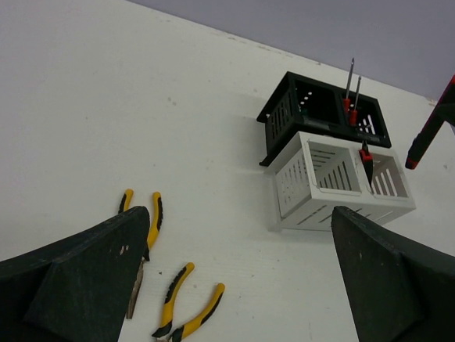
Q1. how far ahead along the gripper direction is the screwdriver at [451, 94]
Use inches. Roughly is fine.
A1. About 9 inches.

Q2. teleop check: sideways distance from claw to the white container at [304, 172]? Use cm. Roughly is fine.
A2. It's 8 centimeters to the right.

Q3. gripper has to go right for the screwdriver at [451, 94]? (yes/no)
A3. yes

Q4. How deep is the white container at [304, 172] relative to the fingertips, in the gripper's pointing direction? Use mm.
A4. Approximately 182 millimeters.

